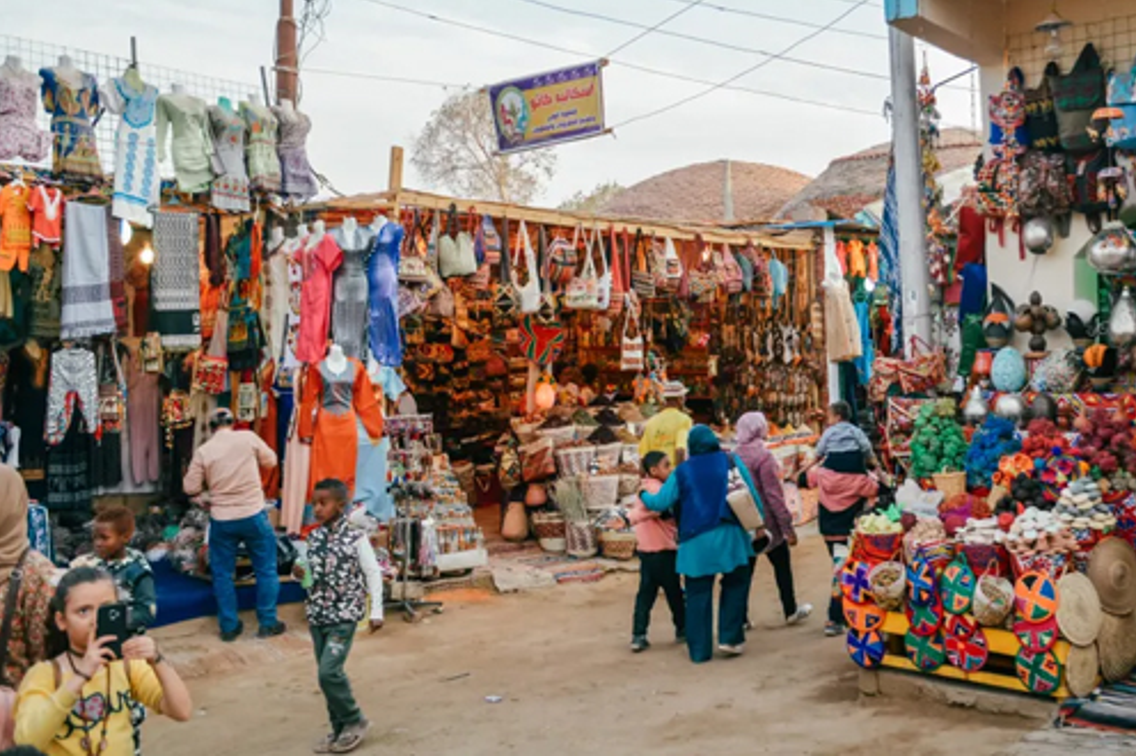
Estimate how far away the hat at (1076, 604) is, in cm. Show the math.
Opposite edges: (1079, 571), (1078, 646)
True size ≈ 36.4 cm
Size in pixels = √((1079 − 1078)² + (646 − 571)²) = 75 px
Focal length ≈ 1160 px
Depth = focal length × true size / size in pixels = 1160 × 36.4 / 75 = 563.0 cm
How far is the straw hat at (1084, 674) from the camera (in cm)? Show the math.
Opposite edges: (1082, 646), (1082, 697)
True size ≈ 25.1 cm
Size in pixels = 697 − 646 = 51 px
Depth = focal length × true size / size in pixels = 1160 × 25.1 / 51 = 570.9 cm
